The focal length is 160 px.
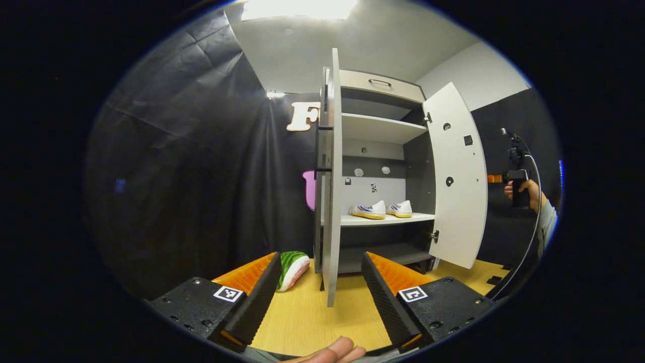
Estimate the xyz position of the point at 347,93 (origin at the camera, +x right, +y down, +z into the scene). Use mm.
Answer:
(124, -471, 638)

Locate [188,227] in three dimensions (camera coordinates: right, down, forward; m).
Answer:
(-0.415, 0.160, 0.356)

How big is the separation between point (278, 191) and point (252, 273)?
892 millimetres

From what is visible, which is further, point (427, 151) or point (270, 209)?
point (270, 209)

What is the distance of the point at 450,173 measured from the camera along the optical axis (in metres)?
0.452

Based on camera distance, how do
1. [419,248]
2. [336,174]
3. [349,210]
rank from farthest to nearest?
[349,210] → [419,248] → [336,174]

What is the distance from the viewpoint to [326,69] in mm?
574

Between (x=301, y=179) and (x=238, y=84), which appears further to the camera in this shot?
(x=301, y=179)

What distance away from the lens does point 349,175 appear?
784 mm

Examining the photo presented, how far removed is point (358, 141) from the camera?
2.585 ft

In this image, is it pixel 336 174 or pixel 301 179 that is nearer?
pixel 336 174

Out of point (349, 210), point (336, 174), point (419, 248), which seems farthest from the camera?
point (349, 210)

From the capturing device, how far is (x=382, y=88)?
592mm

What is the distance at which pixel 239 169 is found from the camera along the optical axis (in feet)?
2.437

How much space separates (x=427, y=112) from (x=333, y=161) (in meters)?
0.644

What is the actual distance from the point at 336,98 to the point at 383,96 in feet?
1.680

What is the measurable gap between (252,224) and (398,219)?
74.8 centimetres

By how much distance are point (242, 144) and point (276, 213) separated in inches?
20.14

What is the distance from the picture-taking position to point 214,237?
50.6 centimetres

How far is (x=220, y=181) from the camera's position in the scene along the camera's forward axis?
22.56 inches

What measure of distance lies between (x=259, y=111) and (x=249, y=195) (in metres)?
0.625

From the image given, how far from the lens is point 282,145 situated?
97.1cm

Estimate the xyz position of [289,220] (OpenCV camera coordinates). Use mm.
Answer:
(-198, 266, 967)
